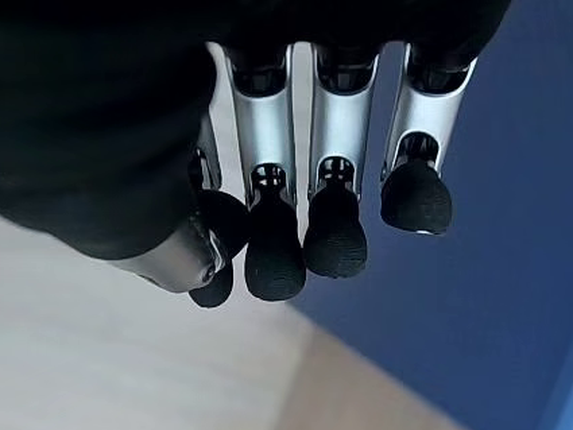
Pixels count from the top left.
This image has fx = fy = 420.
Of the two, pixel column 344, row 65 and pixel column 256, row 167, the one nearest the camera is pixel column 344, row 65.
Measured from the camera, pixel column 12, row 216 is 5.7 cm away.
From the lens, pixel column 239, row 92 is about 12.7 cm away.
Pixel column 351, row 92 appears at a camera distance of 12.8 cm.
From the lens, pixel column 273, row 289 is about 11.4 cm away.
